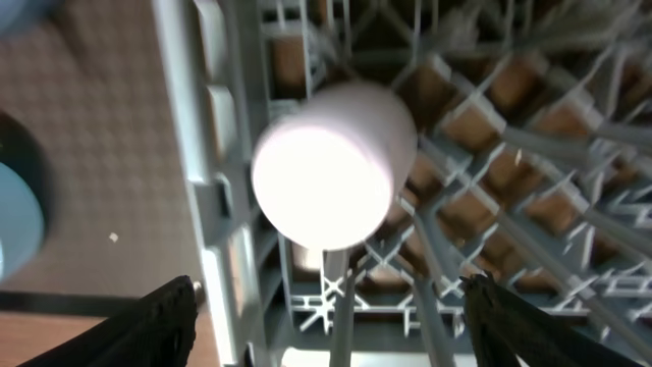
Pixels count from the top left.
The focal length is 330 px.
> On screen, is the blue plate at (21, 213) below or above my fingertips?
Above.
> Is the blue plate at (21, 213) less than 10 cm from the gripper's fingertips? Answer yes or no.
No.
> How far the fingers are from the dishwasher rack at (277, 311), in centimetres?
~17 cm.
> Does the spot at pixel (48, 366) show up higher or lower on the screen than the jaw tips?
Lower.
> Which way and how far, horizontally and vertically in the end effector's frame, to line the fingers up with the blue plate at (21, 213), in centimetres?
Left 23 cm, down 5 cm.
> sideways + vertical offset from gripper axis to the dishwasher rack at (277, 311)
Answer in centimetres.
Left 3 cm, down 12 cm.
